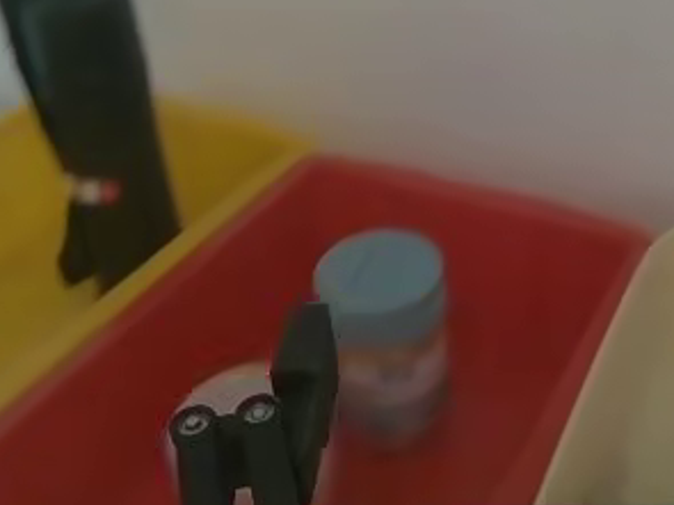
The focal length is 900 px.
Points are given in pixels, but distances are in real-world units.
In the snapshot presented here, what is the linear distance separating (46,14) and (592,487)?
276mm

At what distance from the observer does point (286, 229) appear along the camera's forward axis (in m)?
0.43

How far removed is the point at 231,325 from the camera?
1.356 ft

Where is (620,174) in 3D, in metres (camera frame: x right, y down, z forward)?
(0.132, -0.036, 0.404)

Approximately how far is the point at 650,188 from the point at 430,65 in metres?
0.12

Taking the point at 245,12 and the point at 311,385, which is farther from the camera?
the point at 245,12

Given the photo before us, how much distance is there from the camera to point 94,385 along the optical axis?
13.84 inches

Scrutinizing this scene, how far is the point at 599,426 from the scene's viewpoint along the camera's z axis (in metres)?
0.31

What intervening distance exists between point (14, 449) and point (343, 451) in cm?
12.2

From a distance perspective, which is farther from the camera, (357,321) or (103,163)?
(103,163)

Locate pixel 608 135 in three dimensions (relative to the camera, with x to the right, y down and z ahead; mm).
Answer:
(124, -53, 396)

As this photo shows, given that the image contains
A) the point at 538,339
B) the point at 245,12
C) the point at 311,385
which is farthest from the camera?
the point at 245,12

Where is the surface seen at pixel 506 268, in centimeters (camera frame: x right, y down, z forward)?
(7.6, 0.7, 40.3)

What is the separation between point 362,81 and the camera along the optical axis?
0.46 metres

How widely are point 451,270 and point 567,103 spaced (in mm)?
95

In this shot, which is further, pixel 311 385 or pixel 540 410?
pixel 540 410

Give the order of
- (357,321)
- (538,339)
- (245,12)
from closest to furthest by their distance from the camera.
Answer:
(357,321) < (538,339) < (245,12)

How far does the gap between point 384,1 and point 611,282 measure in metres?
0.17

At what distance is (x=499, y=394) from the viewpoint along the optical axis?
1.292 feet

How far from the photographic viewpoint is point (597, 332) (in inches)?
12.81

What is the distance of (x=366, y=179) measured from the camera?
423mm

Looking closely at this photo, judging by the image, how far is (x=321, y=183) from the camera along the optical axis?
17.30 inches

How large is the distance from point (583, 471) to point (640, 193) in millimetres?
157
